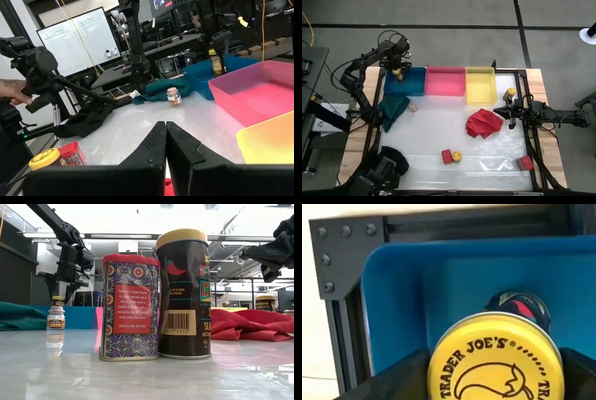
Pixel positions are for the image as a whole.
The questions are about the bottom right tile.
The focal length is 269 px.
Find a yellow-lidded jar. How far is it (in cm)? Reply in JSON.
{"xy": [494, 380], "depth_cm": 8.9}
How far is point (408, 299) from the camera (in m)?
0.199
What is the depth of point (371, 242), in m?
0.190
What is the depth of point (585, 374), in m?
0.083
